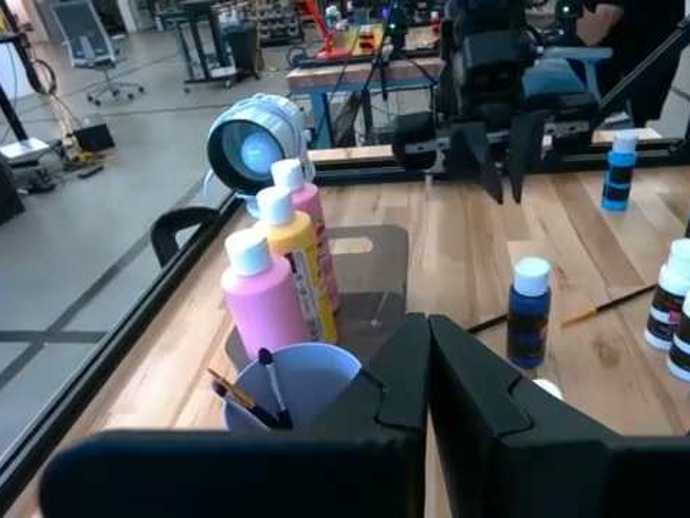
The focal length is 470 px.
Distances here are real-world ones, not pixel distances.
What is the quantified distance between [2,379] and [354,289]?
192.0 centimetres

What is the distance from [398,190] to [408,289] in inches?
10.76

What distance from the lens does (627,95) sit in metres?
0.645

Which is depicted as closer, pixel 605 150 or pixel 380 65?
pixel 605 150

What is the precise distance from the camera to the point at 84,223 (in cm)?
306.1

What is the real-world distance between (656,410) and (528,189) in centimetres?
42.2

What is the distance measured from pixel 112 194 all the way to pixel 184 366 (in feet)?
10.886

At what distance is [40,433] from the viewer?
41.2 cm

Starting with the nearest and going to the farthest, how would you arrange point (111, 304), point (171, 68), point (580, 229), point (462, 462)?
point (462, 462) → point (580, 229) → point (111, 304) → point (171, 68)

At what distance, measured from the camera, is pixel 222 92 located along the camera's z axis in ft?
17.979

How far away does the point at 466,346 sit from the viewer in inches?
3.29

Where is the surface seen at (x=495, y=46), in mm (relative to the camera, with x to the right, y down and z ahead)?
(129, -181, 387)

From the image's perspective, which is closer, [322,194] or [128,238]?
[322,194]

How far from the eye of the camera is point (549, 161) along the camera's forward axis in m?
0.723

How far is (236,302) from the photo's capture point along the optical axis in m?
0.334

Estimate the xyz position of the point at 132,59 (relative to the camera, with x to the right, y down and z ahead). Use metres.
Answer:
(-2.725, -2.577, 6.257)

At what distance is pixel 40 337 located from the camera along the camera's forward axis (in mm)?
2067

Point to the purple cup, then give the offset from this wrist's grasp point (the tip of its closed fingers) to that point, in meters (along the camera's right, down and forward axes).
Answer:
[293, 387], offset (-0.050, 0.058, 0.178)
